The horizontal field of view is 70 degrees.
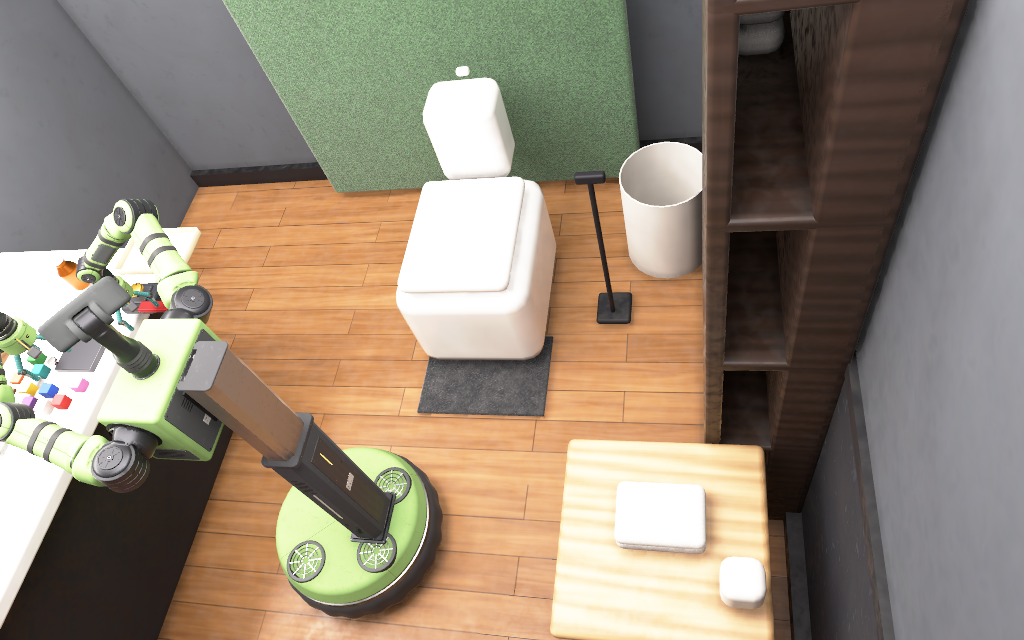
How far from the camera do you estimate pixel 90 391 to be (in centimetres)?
223.0

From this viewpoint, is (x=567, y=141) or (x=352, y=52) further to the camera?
(x=567, y=141)

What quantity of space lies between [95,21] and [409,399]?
218.3 centimetres

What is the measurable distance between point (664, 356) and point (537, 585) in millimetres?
981

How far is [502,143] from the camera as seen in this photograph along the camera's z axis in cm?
276.4

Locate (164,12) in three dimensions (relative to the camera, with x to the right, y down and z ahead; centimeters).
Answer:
(-149.0, -131.9, 312.2)

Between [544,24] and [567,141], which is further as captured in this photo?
[567,141]

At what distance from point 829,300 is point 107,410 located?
1535 millimetres

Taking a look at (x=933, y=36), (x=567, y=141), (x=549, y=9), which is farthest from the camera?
(x=567, y=141)

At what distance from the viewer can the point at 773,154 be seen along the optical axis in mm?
1288

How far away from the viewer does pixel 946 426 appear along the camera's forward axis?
98.2 centimetres

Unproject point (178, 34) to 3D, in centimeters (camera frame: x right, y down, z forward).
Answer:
(-147.1, -125.9, 321.1)

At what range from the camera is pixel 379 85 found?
119.89 inches

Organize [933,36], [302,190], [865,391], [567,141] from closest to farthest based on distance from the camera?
[933,36], [865,391], [567,141], [302,190]

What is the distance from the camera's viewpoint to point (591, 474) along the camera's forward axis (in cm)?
195.1

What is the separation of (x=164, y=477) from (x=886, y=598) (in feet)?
7.785

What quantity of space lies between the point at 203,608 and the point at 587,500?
1.628 metres

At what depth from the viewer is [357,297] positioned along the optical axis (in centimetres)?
333.3

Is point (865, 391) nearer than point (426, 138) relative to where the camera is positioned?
Yes

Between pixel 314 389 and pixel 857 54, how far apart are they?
2598 millimetres

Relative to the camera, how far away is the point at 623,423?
2.708m

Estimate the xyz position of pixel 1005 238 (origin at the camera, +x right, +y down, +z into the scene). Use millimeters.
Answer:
(535, -88, 789)

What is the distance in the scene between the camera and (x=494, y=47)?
2.812m
